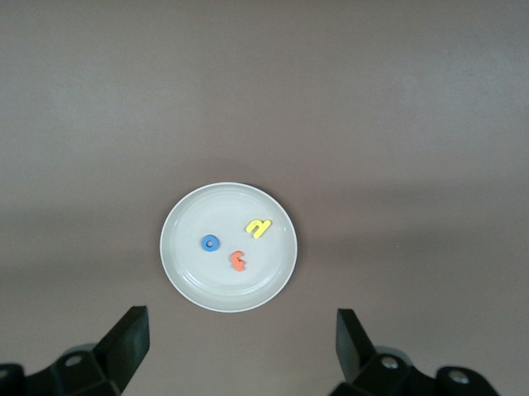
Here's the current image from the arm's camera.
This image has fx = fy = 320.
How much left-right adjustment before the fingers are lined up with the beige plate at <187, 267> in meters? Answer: 0.107 metres left
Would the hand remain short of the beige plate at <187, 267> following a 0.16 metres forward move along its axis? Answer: Yes
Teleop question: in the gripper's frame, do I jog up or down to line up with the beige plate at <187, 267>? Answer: Down
